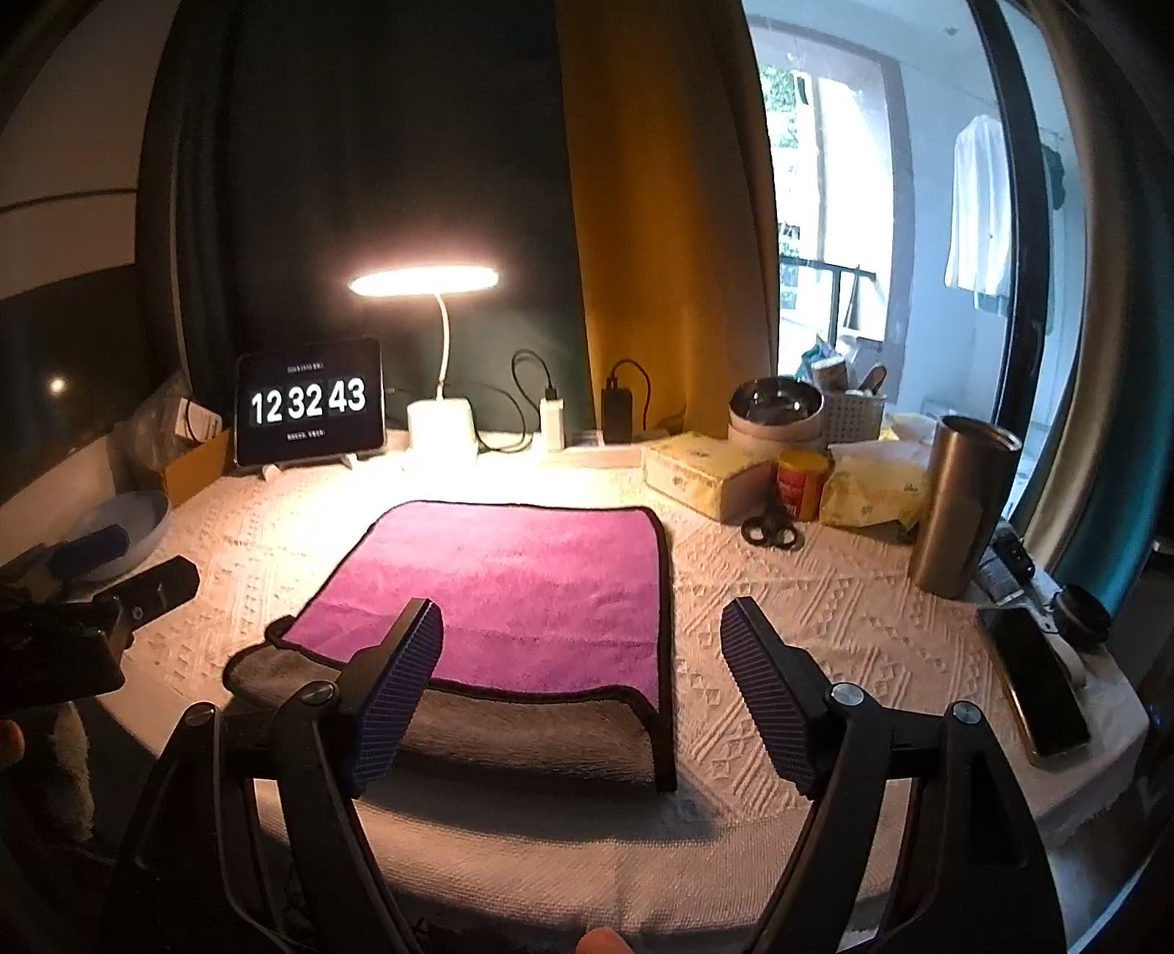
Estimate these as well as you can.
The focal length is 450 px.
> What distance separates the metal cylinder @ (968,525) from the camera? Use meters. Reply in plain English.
Looks like 0.275 m.
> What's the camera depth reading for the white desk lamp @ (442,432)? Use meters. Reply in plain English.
Somewhere near 0.596 m.
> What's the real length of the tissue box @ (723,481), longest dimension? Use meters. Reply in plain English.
I'd put the tissue box @ (723,481) at 0.150 m.
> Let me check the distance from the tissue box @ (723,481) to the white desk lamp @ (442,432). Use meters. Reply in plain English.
About 0.375 m, straight-line.
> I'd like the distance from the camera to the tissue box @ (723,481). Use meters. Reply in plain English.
Roughly 0.436 m from the viewpoint.
